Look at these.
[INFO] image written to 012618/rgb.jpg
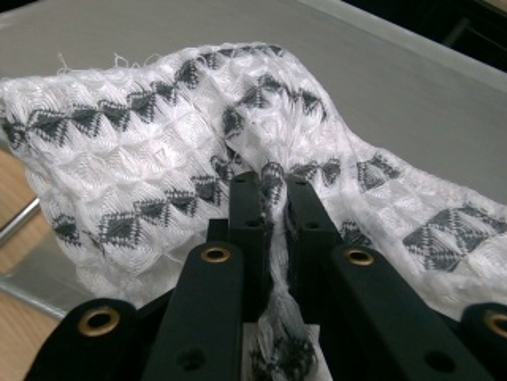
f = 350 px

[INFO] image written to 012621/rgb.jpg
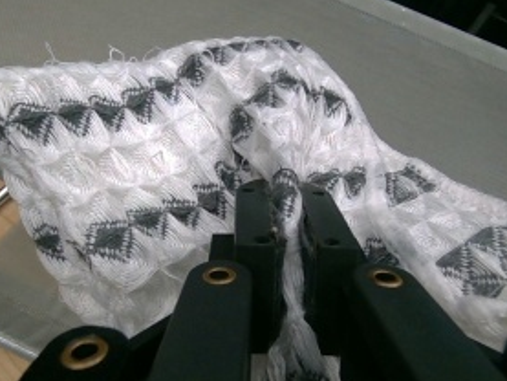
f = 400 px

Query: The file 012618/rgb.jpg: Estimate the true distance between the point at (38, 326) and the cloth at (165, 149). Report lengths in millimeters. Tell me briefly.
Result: Close to 201 millimetres.
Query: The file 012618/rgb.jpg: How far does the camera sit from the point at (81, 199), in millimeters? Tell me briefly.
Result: It's 111 millimetres away.
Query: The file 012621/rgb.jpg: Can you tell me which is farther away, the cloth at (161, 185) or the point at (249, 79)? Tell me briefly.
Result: My answer is the point at (249, 79).
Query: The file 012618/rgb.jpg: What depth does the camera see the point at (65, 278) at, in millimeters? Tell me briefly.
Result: 270 millimetres or so.
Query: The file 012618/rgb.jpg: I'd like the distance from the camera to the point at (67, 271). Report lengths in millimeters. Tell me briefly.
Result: 274 millimetres.
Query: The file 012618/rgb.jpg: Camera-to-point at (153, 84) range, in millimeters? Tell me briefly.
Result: The camera is 143 millimetres from the point at (153, 84).
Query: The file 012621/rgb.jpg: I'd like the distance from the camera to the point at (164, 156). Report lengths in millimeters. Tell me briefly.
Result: Around 140 millimetres.
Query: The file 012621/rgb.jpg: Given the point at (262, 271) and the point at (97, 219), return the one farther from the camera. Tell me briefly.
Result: The point at (97, 219) sits farther back.
